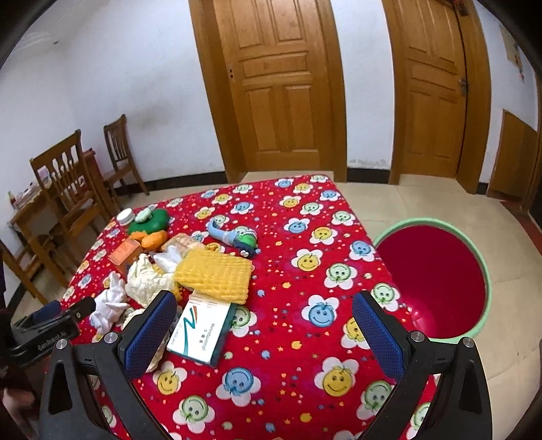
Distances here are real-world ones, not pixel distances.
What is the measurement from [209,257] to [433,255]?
403 mm

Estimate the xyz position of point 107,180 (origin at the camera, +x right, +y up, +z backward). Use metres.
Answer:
(-1.416, 0.451, -1.426)

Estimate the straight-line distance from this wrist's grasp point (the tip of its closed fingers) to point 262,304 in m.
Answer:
0.098

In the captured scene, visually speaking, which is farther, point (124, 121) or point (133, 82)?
point (124, 121)

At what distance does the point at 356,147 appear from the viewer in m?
1.319

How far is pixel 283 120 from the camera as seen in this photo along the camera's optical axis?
1.507m

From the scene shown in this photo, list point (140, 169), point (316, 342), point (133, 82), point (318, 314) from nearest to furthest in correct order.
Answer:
1. point (316, 342)
2. point (318, 314)
3. point (133, 82)
4. point (140, 169)

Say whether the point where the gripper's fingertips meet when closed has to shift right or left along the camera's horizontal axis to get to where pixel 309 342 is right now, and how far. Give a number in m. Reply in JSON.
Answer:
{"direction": "right", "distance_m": 0.039}

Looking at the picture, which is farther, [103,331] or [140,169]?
[140,169]

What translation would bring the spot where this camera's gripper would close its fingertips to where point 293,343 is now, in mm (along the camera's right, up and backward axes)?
(25, -69, -48)

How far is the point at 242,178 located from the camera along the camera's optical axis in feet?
5.962

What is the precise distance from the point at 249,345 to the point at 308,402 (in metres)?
0.081

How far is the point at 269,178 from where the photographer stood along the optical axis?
67.53 inches

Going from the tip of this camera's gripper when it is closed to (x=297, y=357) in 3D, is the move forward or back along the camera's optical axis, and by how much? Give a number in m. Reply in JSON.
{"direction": "forward", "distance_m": 0.035}

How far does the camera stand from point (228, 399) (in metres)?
0.138

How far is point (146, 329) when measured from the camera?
0.071 metres

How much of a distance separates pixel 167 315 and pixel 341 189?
152.0cm

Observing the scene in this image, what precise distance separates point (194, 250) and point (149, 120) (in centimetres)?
187.7

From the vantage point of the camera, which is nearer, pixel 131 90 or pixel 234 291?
pixel 234 291

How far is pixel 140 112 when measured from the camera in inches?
56.31

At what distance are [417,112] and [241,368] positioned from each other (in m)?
1.905

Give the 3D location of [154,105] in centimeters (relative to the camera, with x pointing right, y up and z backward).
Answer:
(-96.3, 109.0, -137.8)

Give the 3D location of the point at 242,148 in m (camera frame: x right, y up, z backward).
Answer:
(-0.216, 0.729, -1.737)

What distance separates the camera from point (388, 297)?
192 mm

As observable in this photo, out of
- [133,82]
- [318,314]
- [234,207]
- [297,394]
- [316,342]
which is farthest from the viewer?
[133,82]

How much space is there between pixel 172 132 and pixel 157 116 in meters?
0.218

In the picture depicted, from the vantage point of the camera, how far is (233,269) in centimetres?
22.7
